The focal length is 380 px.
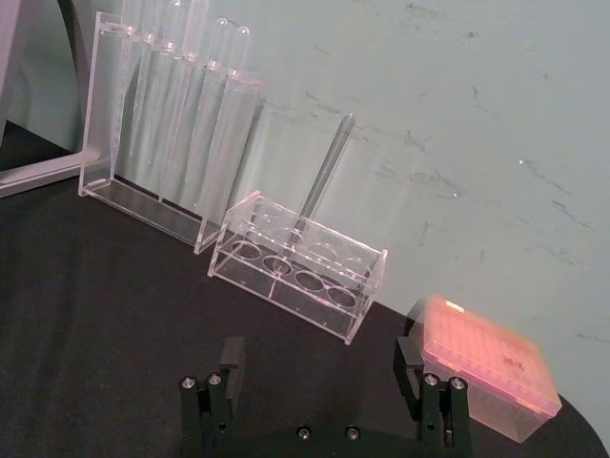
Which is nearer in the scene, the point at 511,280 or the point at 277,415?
the point at 277,415

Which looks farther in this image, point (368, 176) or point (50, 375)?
point (368, 176)

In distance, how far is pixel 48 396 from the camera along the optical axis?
8.67 inches

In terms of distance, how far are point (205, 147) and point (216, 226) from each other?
9.0 cm

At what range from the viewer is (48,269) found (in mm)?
302

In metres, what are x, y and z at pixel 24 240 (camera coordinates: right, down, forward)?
(-0.239, 0.010, 0.319)

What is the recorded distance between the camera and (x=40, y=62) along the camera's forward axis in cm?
45.0

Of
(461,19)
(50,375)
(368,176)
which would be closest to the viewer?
(50,375)

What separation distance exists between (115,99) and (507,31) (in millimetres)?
367

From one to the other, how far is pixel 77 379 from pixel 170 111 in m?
0.29

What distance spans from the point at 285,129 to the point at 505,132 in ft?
0.69

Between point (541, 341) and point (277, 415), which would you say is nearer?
point (277, 415)

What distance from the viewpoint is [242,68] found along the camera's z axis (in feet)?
1.11

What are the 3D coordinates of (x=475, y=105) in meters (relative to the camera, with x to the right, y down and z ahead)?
(0.154, -0.111, 0.334)

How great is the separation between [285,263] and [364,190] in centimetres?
11.5

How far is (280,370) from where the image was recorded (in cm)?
29.9

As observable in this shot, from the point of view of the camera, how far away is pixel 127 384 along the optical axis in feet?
0.80

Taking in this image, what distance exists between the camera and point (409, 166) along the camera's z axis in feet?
1.21

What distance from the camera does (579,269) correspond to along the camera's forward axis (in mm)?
358

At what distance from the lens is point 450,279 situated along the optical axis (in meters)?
0.40

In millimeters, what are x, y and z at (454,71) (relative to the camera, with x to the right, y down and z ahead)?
(134, -139, 329)

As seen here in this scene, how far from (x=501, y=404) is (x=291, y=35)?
1.244ft

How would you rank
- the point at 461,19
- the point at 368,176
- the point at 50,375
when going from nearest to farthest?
the point at 50,375 → the point at 461,19 → the point at 368,176
